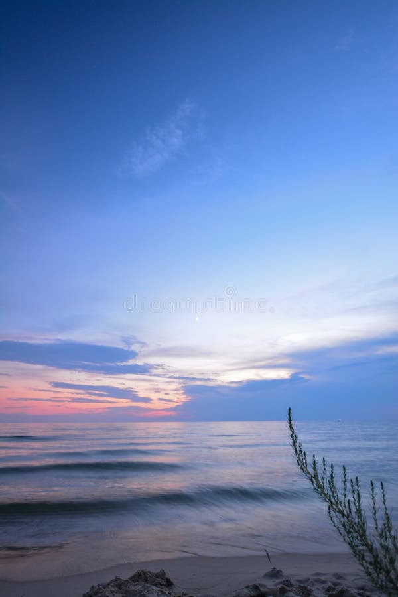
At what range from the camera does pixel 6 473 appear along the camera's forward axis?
2000 centimetres

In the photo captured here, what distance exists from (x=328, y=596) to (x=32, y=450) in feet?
108

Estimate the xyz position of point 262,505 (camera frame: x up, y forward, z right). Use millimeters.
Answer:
(-7607, 13117, 2332)

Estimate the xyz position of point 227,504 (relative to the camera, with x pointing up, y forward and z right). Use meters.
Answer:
(-7.68, 13.28, 1.05)

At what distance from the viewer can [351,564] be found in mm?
7207

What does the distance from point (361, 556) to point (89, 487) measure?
52.1 feet

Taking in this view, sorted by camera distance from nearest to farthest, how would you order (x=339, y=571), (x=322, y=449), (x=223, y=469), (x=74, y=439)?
(x=339, y=571) < (x=223, y=469) < (x=322, y=449) < (x=74, y=439)

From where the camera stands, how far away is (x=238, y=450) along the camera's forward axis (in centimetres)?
3625

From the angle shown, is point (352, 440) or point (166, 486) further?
point (352, 440)

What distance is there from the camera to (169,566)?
6797 millimetres

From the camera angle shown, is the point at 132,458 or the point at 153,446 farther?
the point at 153,446

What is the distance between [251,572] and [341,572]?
167cm

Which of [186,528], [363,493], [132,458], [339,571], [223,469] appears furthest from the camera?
[132,458]

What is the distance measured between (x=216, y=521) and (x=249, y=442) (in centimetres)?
3862

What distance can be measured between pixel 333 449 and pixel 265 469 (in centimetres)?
1837

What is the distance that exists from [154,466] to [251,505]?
12888mm

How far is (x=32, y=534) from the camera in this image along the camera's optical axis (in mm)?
9391

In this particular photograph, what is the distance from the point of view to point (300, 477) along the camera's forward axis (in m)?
19.2

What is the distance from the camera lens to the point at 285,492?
15.3 m

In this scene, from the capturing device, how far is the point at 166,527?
10.2m

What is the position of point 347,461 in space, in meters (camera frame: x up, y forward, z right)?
(-12.48, 27.31, 11.41)

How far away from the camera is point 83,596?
16.5 ft

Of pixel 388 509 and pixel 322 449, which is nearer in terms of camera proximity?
pixel 388 509
